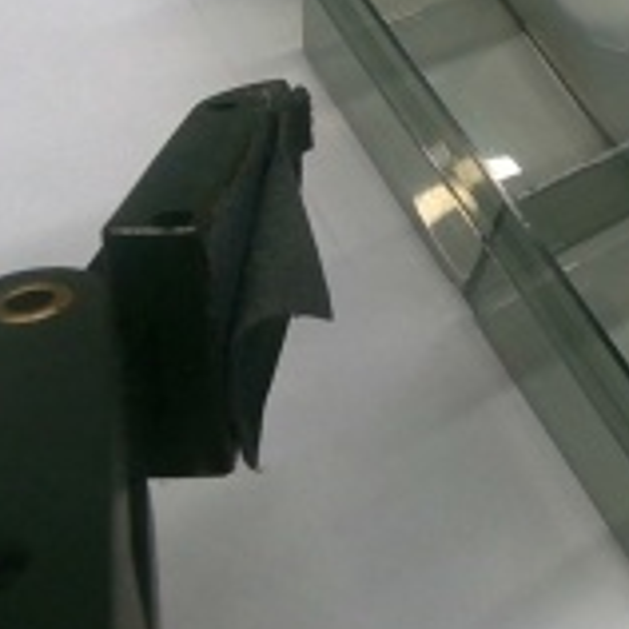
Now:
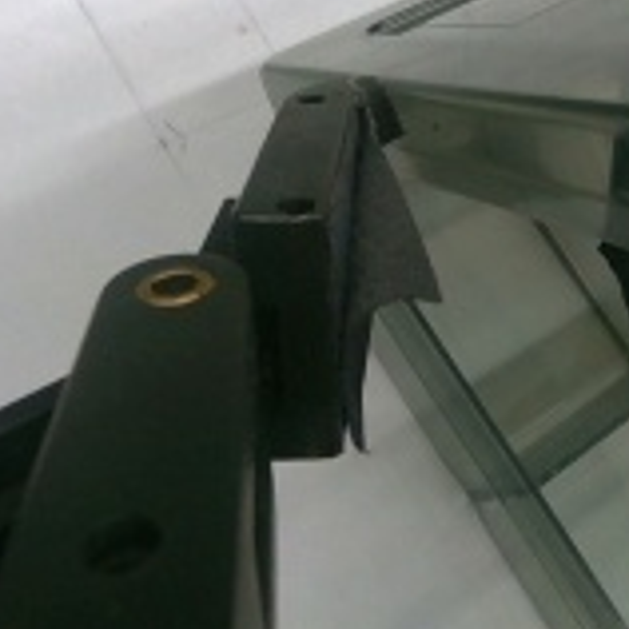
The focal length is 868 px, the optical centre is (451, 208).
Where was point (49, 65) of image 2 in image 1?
out of view
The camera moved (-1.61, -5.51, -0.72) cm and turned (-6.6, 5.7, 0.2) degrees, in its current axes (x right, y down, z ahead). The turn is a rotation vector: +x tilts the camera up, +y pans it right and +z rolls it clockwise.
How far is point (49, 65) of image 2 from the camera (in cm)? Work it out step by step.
Same point in image 1: out of view, so can't triangulate
Depth by eye: about 17.4 cm
